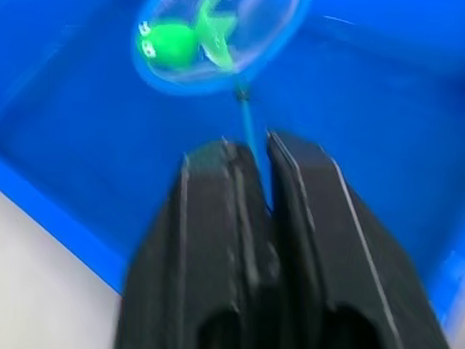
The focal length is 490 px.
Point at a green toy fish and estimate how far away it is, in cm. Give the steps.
Pixel: (170, 45)
Edge pixels: (139, 28), (232, 30)
Size in the image = √((232 - 139)² + (30 - 28)²) = 93 px
Physical size ≈ 3.8 cm
Distance = focal length × physical size / size in the image = 490 × 3.8 / 93 = 20.0 cm
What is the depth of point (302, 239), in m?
0.06
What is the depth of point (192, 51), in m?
0.19
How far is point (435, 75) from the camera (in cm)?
25.7
